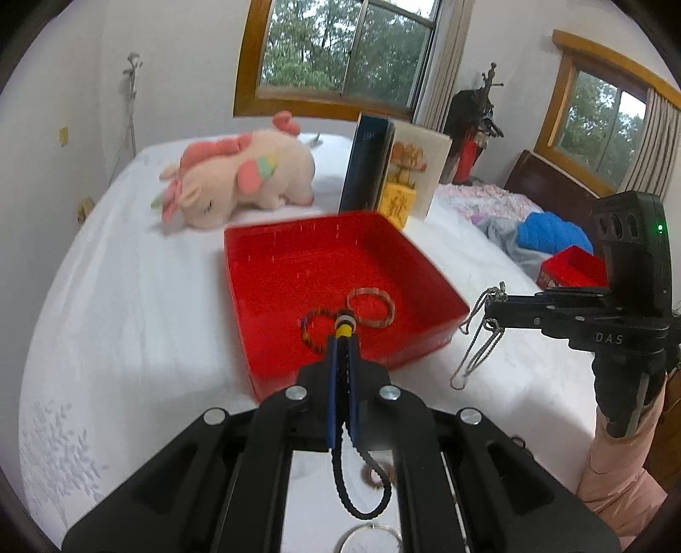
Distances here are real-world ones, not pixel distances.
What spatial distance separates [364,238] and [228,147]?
0.921 ft

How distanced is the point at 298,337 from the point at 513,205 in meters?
2.320

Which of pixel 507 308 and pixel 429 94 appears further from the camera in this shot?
pixel 429 94

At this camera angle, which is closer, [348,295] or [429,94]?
[348,295]

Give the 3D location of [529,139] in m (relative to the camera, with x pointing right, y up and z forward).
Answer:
(1.954, 1.462, 1.905)

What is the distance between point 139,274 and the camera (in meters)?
0.315

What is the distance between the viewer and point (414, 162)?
46.3 centimetres

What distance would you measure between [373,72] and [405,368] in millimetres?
2228

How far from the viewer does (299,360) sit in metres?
0.274

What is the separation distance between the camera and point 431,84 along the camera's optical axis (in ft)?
5.266

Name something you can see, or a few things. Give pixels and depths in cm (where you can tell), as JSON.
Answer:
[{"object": "pink plush toy", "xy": [243, 179], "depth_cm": 37.2}, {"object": "white bed", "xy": [128, 306], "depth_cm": 27.1}, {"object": "dark multicoloured bead bracelet", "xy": [309, 326]}, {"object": "red tray", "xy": [273, 272], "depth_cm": 37.0}, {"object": "black cord strap", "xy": [362, 481]}, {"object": "open book", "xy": [396, 170], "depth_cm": 48.3}]

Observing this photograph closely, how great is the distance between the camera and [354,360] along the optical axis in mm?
98

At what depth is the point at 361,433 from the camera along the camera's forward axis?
0.218 feet

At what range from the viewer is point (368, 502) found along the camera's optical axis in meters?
0.171

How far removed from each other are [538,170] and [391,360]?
2.793 meters

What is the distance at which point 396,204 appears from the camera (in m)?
0.505

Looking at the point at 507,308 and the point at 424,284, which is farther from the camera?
the point at 424,284

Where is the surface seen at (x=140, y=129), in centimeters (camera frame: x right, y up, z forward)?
(-129.1, 96.6, 108.9)
